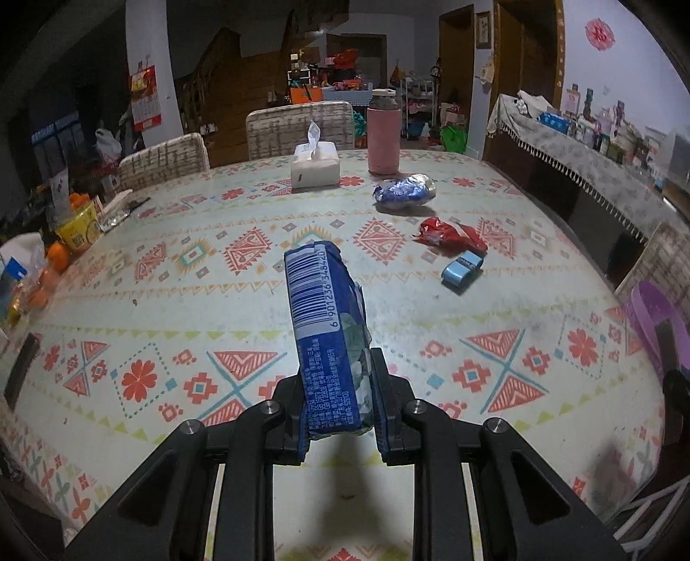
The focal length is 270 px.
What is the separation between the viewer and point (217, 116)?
292.7cm

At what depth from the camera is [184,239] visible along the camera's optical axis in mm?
397

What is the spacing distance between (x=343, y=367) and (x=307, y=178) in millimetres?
465

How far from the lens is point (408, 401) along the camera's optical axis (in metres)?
0.08

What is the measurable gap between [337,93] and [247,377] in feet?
9.93

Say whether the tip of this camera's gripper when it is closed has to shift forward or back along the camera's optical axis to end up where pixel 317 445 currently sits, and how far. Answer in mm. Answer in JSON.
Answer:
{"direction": "forward", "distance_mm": 46}

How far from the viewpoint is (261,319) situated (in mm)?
270

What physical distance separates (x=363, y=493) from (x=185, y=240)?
44.5 centimetres

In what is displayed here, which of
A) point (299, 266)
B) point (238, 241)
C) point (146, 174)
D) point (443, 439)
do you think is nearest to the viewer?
point (443, 439)

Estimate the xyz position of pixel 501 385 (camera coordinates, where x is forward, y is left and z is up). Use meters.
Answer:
(0.199, -0.144, -0.090)

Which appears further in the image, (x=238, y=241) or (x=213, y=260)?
(x=238, y=241)

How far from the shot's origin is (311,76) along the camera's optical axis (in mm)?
2348

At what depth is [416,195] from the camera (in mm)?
389

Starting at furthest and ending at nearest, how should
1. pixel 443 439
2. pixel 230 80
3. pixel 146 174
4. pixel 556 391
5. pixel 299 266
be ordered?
pixel 230 80 → pixel 146 174 → pixel 556 391 → pixel 299 266 → pixel 443 439

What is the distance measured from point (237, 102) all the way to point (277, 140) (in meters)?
3.15

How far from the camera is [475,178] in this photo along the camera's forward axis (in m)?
0.53

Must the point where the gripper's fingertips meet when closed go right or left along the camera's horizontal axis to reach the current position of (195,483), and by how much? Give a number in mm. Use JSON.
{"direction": "left", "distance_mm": 38}

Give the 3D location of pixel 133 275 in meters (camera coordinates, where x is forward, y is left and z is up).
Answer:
(0.337, 0.348, 0.018)

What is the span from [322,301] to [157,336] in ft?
0.89

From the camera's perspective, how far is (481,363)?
21.8 cm

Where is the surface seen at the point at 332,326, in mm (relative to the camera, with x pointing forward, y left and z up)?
(90, 4, -13)

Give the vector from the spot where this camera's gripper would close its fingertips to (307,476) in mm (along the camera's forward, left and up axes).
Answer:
(29, 26, -106)

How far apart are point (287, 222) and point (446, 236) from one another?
241 mm

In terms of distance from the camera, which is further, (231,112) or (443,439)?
(231,112)

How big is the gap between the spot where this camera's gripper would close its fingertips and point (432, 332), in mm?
147

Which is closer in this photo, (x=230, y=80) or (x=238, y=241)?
(x=238, y=241)

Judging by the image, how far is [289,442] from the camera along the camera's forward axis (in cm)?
6.6
